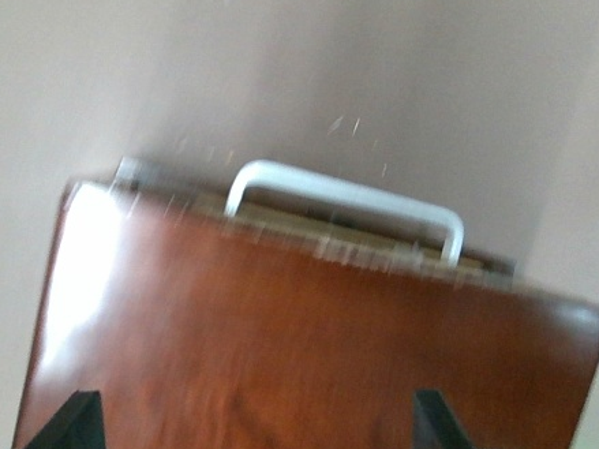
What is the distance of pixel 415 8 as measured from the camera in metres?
0.50

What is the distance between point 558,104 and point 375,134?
191mm

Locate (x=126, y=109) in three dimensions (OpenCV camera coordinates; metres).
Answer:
(-0.156, -0.103, 0.466)

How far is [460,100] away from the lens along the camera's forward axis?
0.52m

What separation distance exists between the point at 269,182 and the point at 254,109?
157 mm

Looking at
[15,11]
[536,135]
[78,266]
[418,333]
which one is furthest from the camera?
[536,135]

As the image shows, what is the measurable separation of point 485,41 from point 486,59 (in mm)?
17

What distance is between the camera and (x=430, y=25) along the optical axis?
1.664 feet

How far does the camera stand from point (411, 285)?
31.4 cm

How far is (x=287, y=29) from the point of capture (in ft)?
1.58

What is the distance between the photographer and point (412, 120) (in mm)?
517

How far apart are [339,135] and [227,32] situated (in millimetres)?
139

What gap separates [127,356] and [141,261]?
55mm

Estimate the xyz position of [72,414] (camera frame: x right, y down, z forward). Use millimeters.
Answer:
(-59, 49, 132)

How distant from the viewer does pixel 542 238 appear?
22.06 inches

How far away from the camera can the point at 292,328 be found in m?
0.30

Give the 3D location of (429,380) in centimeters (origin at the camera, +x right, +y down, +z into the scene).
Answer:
(7.8, 9.5, 32.4)

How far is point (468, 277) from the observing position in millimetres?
323

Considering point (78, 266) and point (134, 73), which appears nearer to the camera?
point (78, 266)

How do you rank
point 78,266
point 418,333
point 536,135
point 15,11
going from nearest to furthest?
point 78,266 < point 418,333 < point 15,11 < point 536,135

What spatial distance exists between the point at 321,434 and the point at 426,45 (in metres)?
0.37

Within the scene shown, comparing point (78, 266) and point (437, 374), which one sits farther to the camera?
point (437, 374)

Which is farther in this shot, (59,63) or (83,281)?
(59,63)
